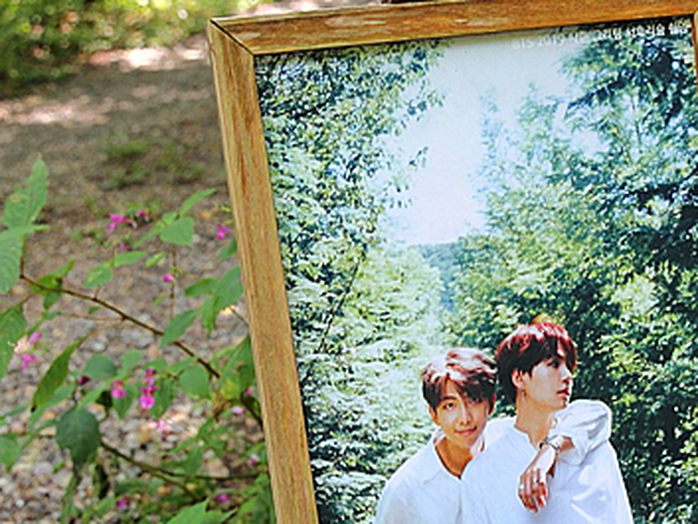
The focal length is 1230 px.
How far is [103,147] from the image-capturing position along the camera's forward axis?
6457mm

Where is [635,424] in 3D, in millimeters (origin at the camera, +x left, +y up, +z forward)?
(-403, -228, 1683)

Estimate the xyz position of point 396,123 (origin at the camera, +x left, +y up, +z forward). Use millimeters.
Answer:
(-63, 175, 1581)

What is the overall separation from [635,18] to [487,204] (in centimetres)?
35

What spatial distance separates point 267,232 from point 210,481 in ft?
5.04

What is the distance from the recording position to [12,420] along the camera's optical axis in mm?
3794

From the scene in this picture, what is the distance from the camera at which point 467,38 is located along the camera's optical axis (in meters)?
1.61

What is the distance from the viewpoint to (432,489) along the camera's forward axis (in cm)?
157

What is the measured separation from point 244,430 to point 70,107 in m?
4.43

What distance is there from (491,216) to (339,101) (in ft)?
0.82

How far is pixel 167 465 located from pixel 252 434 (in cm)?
35

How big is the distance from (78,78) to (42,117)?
880mm

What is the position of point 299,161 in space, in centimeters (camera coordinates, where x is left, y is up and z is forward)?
(6, 12, 155)

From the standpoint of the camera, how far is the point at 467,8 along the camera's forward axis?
1.60 metres

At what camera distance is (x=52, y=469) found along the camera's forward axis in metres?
3.63

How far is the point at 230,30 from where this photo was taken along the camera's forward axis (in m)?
1.52

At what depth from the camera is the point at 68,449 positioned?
8.39 ft

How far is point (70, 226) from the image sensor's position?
5415 millimetres
